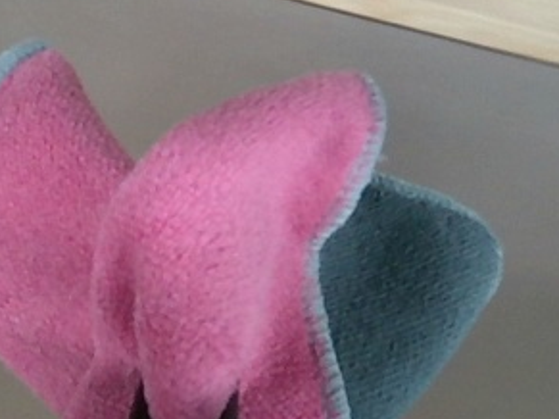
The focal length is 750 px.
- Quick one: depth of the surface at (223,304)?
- 14.8 centimetres
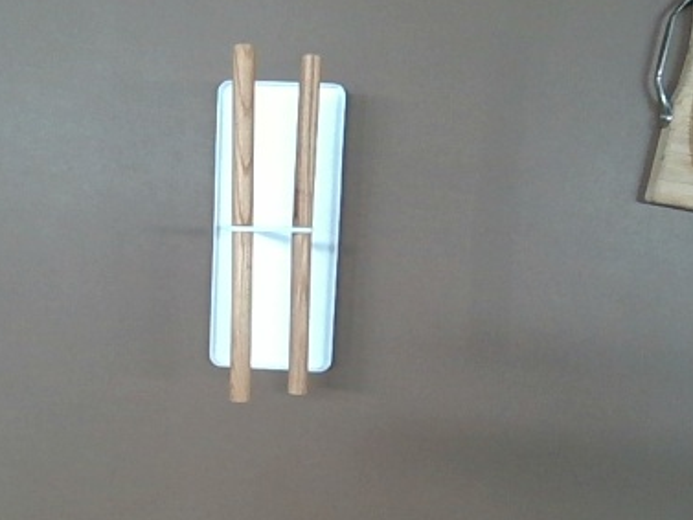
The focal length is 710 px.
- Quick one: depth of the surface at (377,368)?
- 62.2 centimetres
